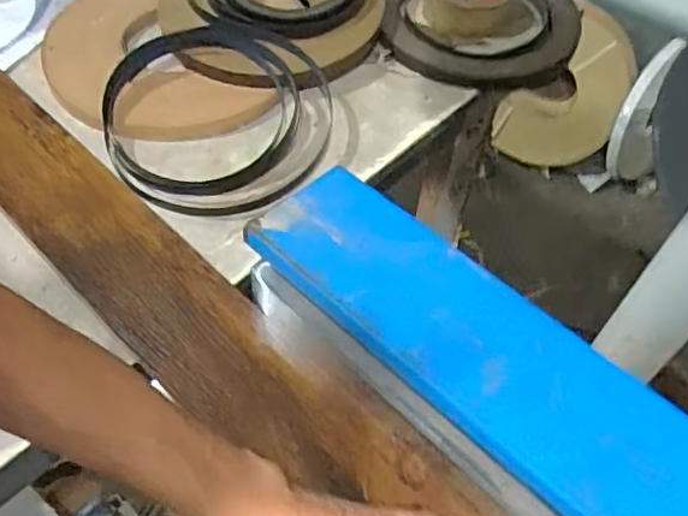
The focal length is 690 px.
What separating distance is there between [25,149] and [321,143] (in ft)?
0.958

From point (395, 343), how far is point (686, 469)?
0.176 metres

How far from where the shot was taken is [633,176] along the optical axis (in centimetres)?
186.8

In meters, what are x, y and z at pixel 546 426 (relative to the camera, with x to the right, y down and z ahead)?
(0.118, 0.099, 0.408)

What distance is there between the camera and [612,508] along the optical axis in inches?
15.36

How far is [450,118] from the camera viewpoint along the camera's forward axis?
778 millimetres

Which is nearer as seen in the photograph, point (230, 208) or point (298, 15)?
point (230, 208)

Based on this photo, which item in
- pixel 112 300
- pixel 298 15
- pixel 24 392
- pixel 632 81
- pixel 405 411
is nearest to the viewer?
pixel 24 392

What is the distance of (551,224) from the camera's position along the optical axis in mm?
1979

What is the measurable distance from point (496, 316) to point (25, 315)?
288mm

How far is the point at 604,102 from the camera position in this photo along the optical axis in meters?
1.854

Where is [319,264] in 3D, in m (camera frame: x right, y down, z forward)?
(-0.017, 0.004, 0.473)

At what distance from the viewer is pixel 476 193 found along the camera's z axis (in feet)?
6.515

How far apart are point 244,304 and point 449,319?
0.574 ft

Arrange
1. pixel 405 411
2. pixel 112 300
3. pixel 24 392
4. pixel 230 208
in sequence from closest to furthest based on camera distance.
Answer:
1. pixel 24 392
2. pixel 405 411
3. pixel 112 300
4. pixel 230 208

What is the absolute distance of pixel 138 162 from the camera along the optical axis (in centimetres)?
67.9

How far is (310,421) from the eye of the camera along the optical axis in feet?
1.631

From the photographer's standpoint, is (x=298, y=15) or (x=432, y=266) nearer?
(x=432, y=266)

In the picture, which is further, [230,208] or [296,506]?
[230,208]

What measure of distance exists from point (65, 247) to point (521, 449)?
39.9cm

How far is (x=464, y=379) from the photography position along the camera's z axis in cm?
42.2

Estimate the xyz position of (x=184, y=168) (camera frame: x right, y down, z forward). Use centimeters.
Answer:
(-15.7, -8.8, 67.2)

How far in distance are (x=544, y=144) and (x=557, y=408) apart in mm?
1632
